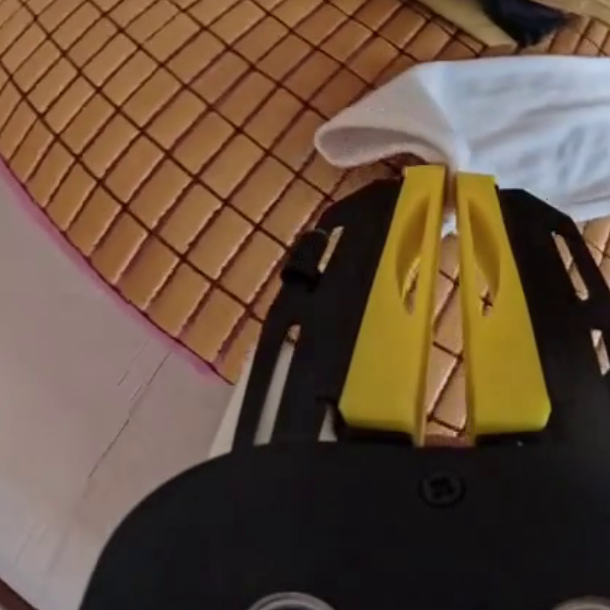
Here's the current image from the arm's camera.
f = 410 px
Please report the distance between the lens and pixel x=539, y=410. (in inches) It's 2.4 in away.
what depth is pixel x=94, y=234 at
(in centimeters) Close to 26.2 cm.
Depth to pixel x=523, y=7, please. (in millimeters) 214 mm from the camera.
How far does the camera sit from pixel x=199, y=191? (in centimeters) Its depth is about 26.3 cm.
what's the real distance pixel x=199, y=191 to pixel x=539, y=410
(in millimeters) I'd say 245 mm.
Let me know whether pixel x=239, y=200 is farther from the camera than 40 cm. nope
